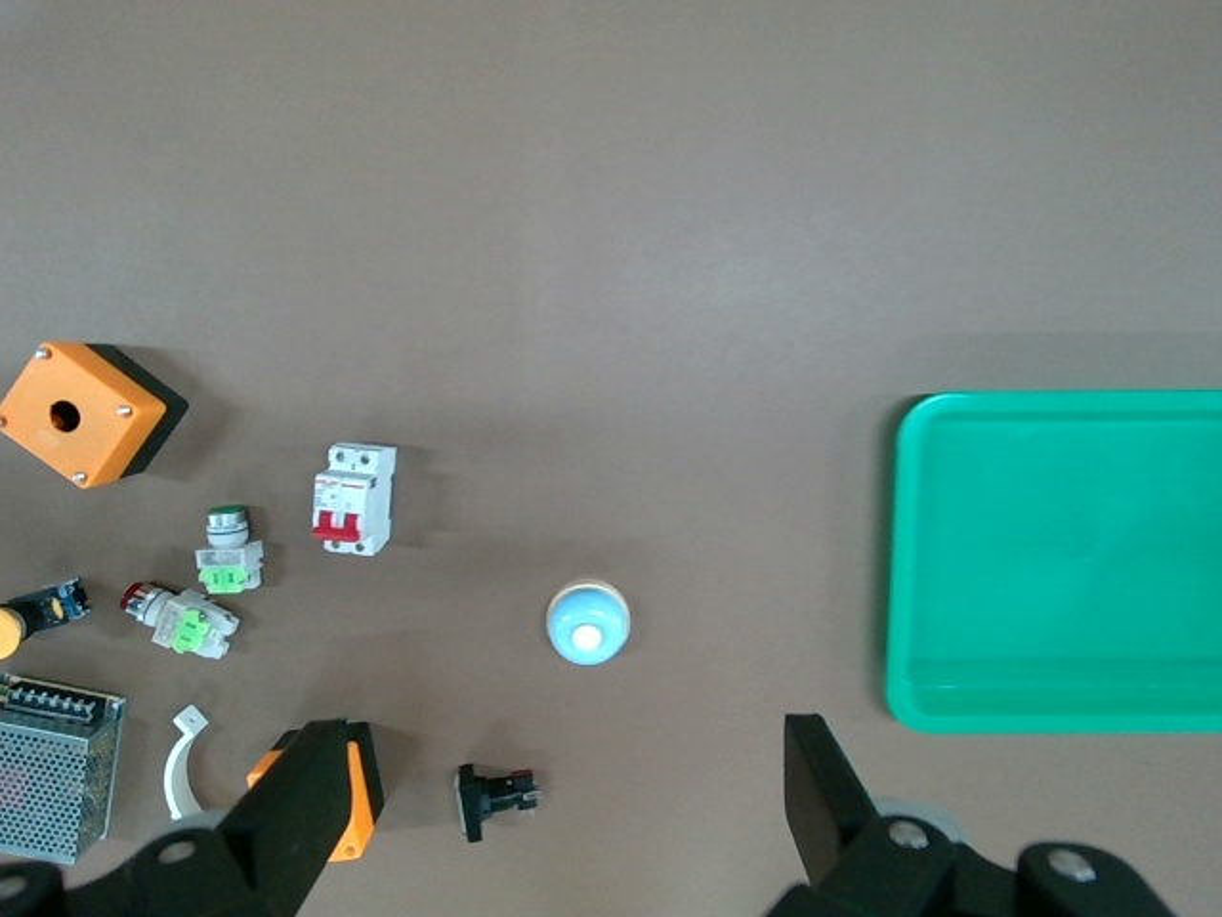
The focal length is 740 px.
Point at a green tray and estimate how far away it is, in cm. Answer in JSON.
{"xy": [1058, 533], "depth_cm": 57.2}
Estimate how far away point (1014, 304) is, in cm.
54.8
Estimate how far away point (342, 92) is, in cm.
52.8
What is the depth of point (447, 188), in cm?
53.8
